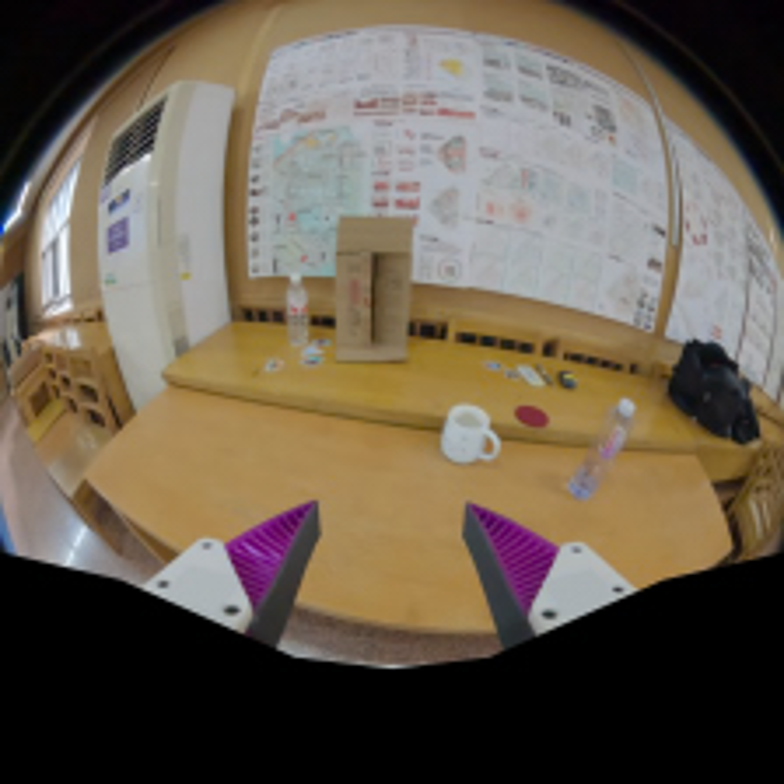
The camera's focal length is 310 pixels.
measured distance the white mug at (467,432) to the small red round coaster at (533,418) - 236 millimetres
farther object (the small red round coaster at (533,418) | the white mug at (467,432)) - the small red round coaster
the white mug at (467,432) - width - 106 millimetres
